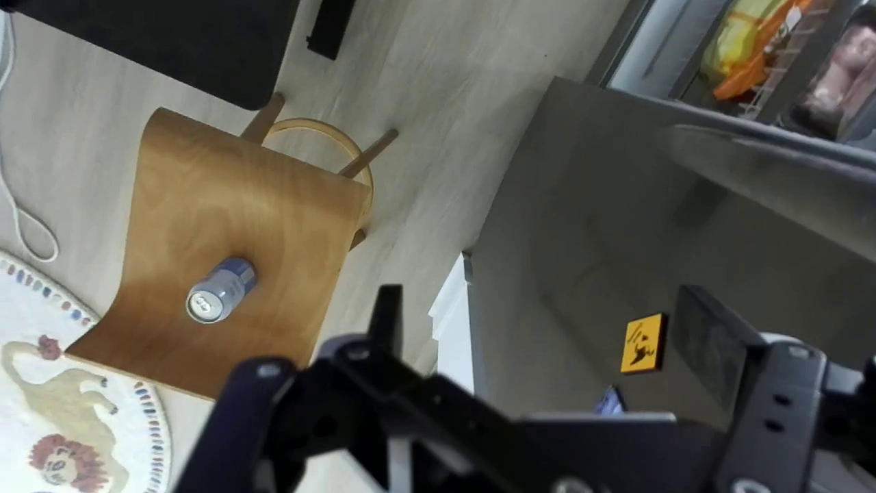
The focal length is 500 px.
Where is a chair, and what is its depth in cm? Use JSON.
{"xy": [293, 192], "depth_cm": 81.5}
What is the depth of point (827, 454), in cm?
26.1
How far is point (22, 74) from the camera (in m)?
1.253
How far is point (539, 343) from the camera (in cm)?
70.7
